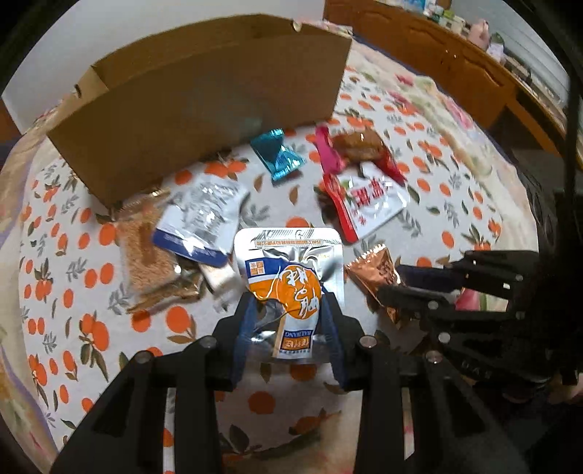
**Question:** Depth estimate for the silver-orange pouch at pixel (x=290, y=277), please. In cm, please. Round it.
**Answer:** about 12 centimeters

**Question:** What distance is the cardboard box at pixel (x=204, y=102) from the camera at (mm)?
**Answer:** about 160 millimeters

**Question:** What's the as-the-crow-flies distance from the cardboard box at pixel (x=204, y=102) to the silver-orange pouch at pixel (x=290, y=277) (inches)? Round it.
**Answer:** about 7 inches

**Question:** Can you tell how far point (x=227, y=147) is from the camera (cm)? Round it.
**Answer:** about 23 centimeters

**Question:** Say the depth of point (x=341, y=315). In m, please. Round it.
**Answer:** about 0.10 meters

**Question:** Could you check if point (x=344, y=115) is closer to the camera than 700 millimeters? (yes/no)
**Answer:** yes

